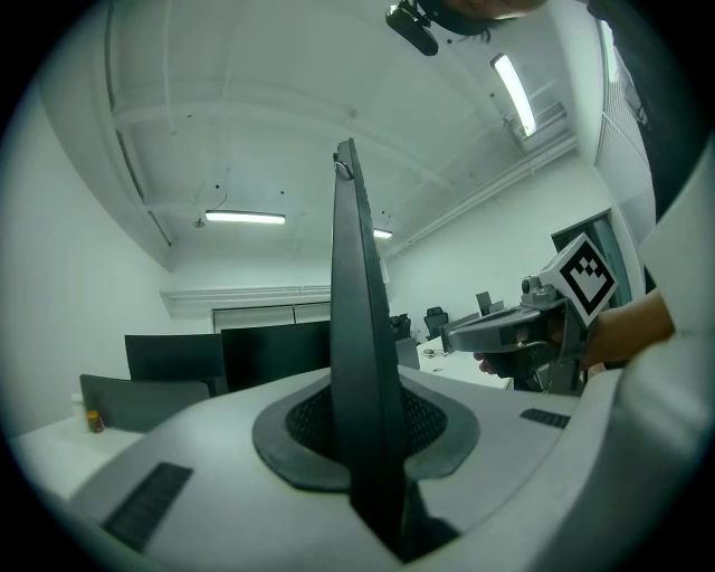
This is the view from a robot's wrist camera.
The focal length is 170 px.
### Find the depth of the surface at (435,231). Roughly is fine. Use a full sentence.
The camera sees the surface at (435,231) at a depth of 3.67 meters.

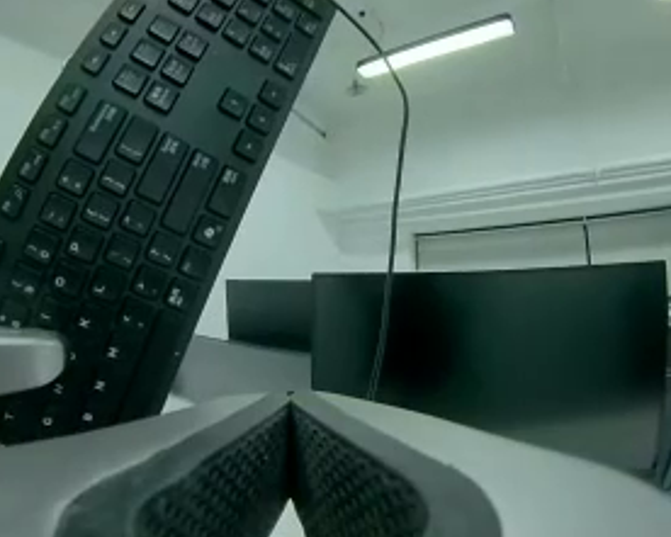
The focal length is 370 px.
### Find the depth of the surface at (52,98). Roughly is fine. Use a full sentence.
The camera sees the surface at (52,98) at a depth of 0.14 meters.

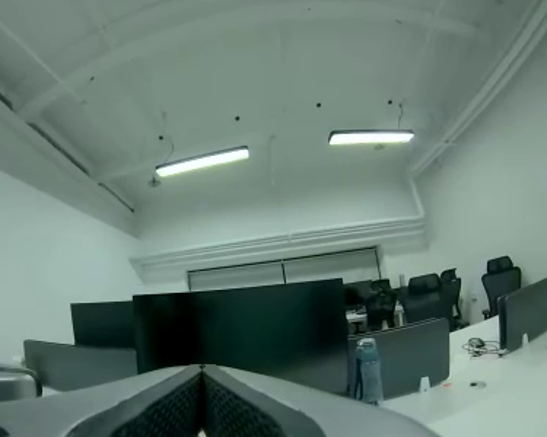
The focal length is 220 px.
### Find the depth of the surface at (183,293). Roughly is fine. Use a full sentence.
The camera sees the surface at (183,293) at a depth of 0.52 meters.

